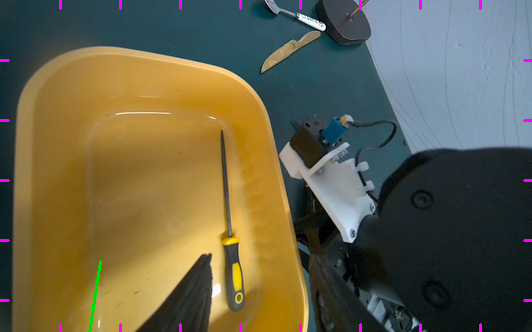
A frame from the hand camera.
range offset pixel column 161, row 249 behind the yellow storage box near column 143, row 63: 23 millimeters
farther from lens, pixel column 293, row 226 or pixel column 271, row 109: pixel column 271, row 109
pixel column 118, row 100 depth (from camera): 164 millimeters
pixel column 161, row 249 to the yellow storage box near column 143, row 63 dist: 144 millimeters
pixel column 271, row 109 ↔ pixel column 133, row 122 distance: 177 millimeters
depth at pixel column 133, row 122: 176 millimeters
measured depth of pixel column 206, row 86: 182 millimeters
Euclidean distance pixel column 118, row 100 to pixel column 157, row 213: 100 millimeters
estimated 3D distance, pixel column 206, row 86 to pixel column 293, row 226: 150 millimeters
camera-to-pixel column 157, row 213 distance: 169 millimeters
